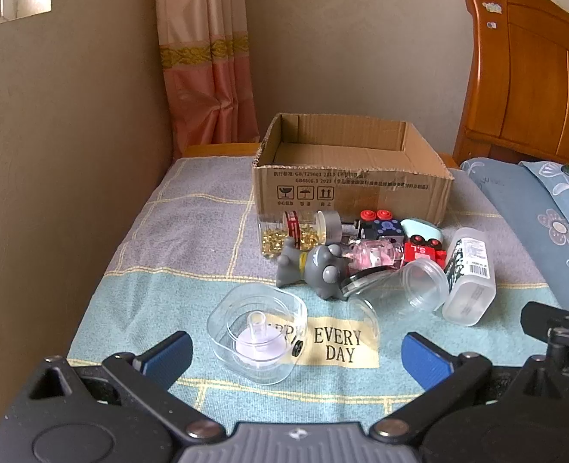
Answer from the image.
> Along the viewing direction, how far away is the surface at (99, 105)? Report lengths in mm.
559 millimeters.
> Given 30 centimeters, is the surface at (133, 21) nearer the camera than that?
No.
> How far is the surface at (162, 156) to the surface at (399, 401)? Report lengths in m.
0.849 meters.
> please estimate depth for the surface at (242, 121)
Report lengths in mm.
913 millimeters.
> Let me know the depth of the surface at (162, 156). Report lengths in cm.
85.3 centimeters.
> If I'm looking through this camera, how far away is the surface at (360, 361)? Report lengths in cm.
25.2 centimeters.
